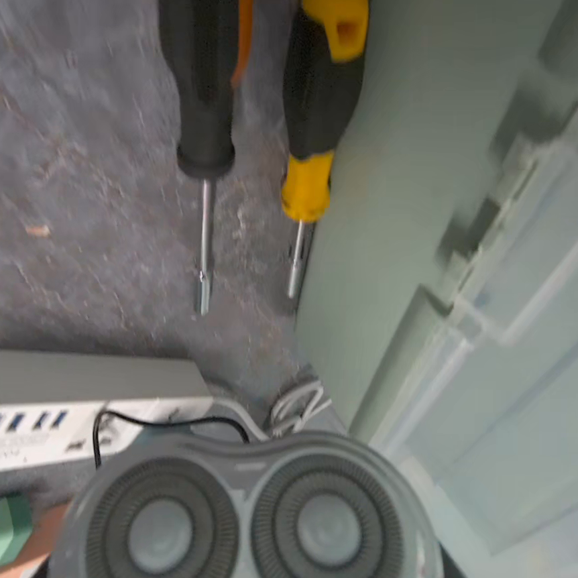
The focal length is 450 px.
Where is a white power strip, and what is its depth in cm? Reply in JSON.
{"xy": [13, 406], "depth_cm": 20.0}
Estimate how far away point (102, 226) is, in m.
0.202
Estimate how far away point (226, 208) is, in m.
0.238
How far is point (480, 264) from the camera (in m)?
0.157
